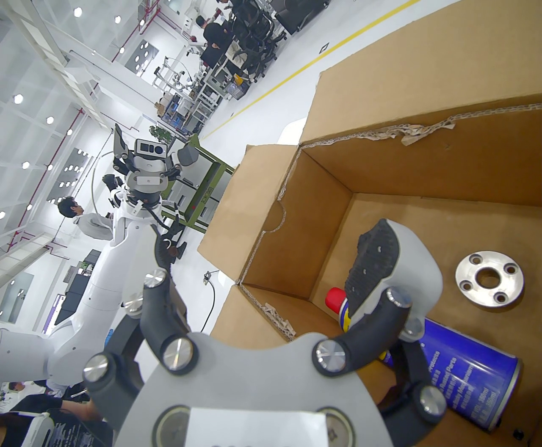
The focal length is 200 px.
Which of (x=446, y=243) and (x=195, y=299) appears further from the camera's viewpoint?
(x=195, y=299)

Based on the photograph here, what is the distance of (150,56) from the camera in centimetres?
512.1

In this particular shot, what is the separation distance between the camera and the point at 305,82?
2.316 metres

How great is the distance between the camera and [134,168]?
1.175 feet

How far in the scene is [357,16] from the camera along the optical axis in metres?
2.048

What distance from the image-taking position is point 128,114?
5.422 meters

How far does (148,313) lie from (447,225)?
327 mm

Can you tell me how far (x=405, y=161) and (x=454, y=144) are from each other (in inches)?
2.25

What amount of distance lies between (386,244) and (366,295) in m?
0.021

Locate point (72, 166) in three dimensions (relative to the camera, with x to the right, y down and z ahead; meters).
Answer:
(-5.019, -1.271, 5.008)

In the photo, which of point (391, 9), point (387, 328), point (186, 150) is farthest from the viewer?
point (391, 9)

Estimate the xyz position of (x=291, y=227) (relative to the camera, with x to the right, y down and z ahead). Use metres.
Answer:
(0.041, 0.021, 0.318)

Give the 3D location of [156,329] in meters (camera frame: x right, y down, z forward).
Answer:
(-0.036, 0.038, 0.065)

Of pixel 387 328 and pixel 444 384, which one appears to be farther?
pixel 444 384

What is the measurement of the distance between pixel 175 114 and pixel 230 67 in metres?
2.136

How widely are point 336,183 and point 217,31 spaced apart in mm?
4495

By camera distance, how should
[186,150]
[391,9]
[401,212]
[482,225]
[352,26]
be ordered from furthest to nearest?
1. [352,26]
2. [391,9]
3. [186,150]
4. [401,212]
5. [482,225]

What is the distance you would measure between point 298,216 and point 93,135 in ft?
23.693

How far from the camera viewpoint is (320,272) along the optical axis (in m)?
0.366

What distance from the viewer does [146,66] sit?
16.887 ft

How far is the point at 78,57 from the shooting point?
3.950 metres

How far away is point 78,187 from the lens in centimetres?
502.3

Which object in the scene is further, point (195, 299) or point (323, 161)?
point (195, 299)
